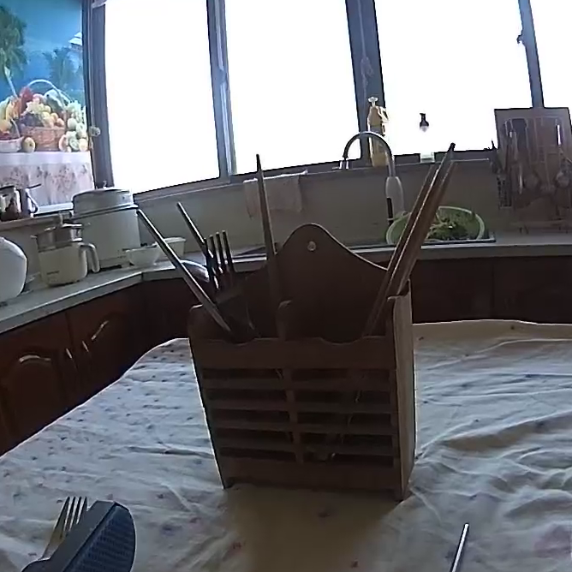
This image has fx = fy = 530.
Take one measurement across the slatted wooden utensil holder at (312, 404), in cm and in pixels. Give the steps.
Actual size: about 19.0 cm
Edge pixels: (298, 229), (304, 487)
Size in the image = sqrt((304 - 298)^2 + (487 - 229)^2) = 258 px
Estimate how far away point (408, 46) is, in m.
1.848
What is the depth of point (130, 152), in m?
2.251
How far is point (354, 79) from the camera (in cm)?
192.9
